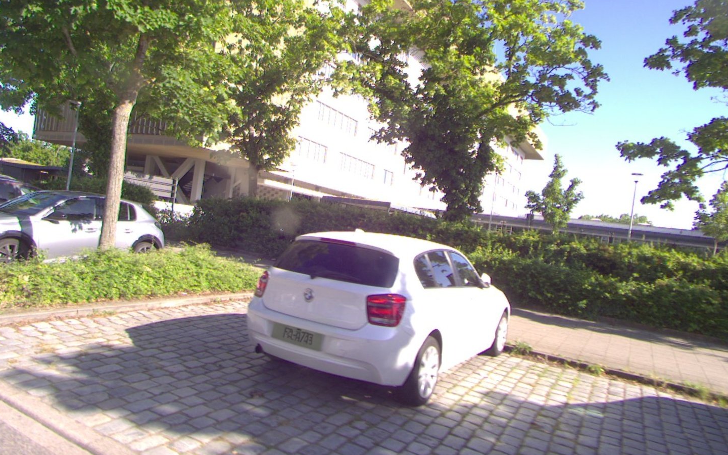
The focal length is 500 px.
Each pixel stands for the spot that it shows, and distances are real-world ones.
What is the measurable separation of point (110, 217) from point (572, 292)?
8.84m

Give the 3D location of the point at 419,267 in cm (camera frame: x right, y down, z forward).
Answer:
(56, 40, 520)

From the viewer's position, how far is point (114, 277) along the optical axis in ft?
22.1

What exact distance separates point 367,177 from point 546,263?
44.0 m

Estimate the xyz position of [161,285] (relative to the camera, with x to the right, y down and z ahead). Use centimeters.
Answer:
(-306, 84, 739)

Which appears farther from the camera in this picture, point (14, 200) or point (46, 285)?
point (14, 200)

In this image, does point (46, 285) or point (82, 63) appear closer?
point (46, 285)

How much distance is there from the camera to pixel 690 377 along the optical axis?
6561mm

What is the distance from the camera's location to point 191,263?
8.28m

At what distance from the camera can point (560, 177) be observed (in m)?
28.5

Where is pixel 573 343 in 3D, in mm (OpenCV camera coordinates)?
(3224, 1730, 7858)

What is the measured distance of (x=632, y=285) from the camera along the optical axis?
1034cm

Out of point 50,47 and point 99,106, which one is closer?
point 50,47

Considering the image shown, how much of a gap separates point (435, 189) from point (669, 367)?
7722mm

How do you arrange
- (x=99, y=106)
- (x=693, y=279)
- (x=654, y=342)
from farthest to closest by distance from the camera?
(x=99, y=106), (x=693, y=279), (x=654, y=342)

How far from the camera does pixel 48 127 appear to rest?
128 feet

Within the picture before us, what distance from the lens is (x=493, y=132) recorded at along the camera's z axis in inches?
517

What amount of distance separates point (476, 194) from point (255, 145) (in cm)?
787

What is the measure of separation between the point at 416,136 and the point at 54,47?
8.87 m

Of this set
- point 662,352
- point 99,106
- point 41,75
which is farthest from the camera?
point 99,106

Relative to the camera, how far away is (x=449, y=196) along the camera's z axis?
14185 millimetres

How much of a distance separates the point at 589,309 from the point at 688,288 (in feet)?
5.80

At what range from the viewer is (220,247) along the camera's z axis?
15511 mm
